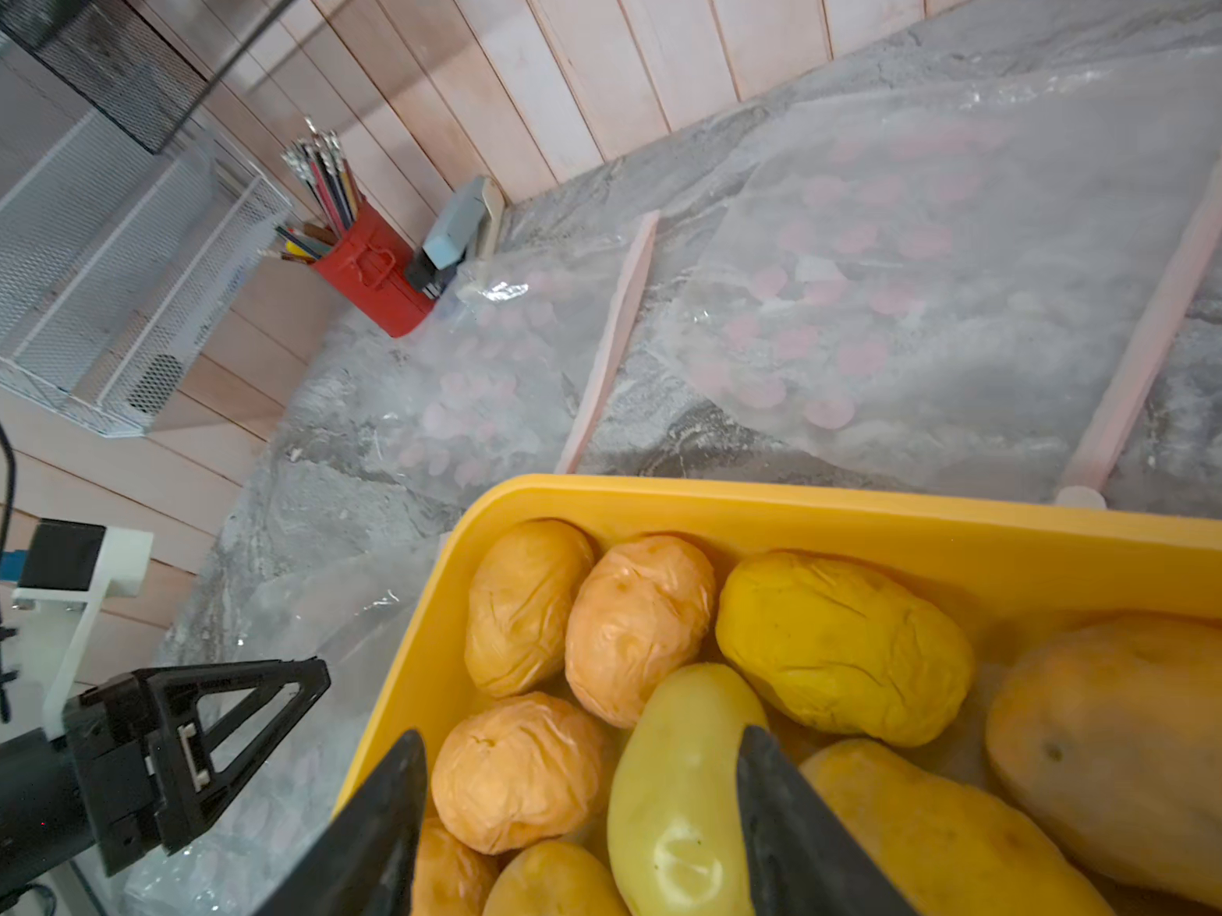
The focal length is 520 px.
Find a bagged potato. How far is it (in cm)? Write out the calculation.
Pixel: (643, 606)
Edge pixels: (581, 701), (691, 545)
Size in the image = √((691 − 581)² + (701 − 545)²) = 191 px
True size ≈ 8.4 cm
Depth = focal length × true size / size in the image = 520 × 8.4 / 191 = 22.9 cm
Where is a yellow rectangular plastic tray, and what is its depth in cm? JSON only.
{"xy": [1023, 570], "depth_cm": 17.0}
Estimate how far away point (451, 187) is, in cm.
65.4
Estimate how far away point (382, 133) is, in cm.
62.0
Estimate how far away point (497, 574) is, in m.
0.275
